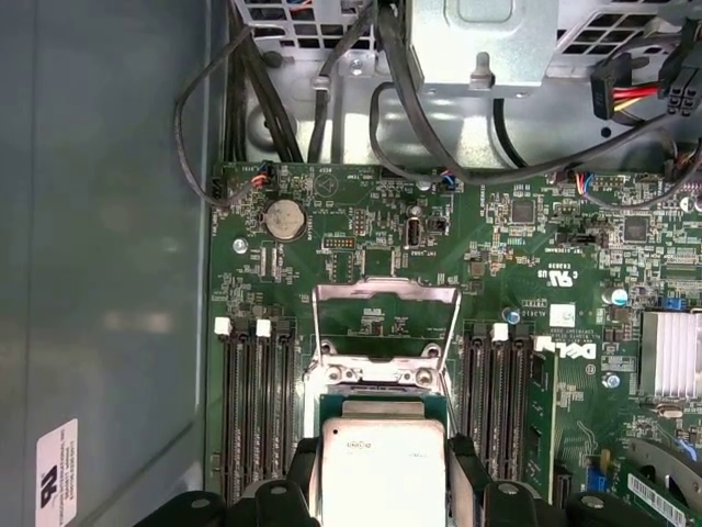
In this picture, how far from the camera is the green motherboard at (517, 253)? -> 22.4 centimeters
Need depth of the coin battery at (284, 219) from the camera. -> 22.1 centimeters
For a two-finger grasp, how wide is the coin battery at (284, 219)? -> 2.1 centimeters
